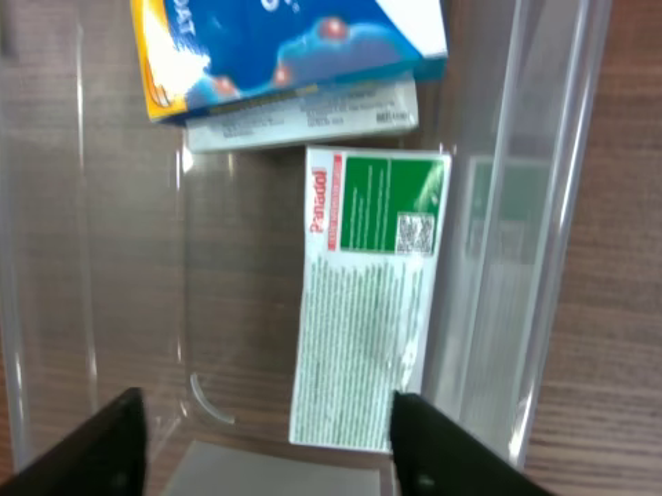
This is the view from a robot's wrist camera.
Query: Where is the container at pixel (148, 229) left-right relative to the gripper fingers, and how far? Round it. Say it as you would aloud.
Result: left: six centimetres
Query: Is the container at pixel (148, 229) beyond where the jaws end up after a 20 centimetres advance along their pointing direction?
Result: no
